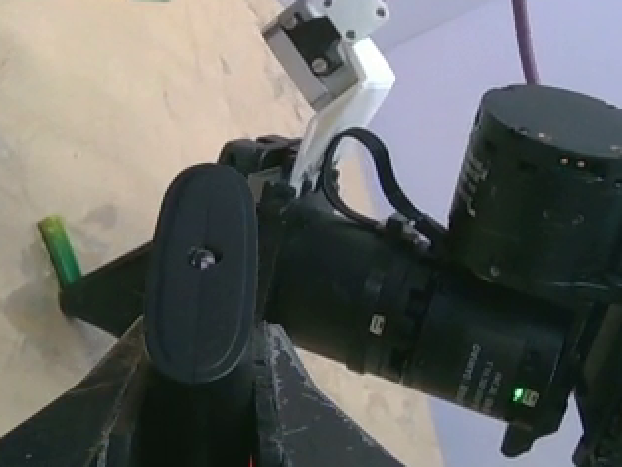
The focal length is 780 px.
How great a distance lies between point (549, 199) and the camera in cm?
24.4

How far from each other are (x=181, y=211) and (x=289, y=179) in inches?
7.36

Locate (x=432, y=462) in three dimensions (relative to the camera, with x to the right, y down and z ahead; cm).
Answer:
(12.1, 23.0, 79.8)

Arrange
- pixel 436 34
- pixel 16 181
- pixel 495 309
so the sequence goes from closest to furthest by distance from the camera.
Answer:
pixel 495 309 < pixel 16 181 < pixel 436 34

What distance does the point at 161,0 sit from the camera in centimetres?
57.5

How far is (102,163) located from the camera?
42.1 cm

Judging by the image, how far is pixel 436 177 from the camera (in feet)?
3.137

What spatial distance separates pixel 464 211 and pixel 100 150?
0.772 ft

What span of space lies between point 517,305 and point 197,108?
0.348m

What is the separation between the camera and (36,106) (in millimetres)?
383

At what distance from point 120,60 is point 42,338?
0.217 meters

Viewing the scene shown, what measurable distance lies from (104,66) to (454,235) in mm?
276

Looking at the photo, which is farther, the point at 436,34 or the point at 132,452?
the point at 436,34

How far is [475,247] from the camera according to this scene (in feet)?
0.863

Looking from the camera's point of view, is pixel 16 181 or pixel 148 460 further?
pixel 16 181

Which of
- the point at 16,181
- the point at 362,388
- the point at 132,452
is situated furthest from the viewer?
the point at 362,388

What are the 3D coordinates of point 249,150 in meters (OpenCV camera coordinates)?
(-0.024, -0.032, 0.294)

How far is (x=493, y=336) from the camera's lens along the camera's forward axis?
0.276 meters

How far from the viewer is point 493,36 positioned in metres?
0.975

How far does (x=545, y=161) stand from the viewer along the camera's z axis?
0.782ft

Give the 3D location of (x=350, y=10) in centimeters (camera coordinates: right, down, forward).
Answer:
(1.4, -8.1, 28.2)

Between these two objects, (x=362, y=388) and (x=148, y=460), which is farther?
(x=362, y=388)

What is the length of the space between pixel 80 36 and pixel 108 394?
0.386m
